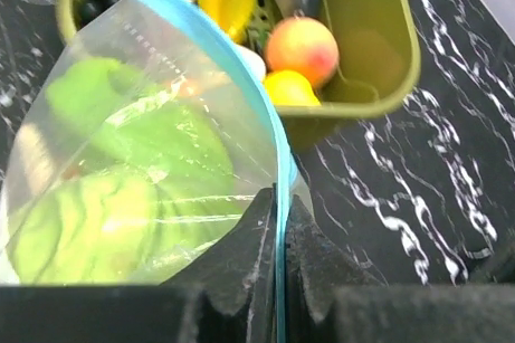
1. How far away does the peach sit from the point where this was shot? I need it in mm.
460
2. Would a 100 millimeters slot accommodate the peach widthwise? (Y/N)
Y
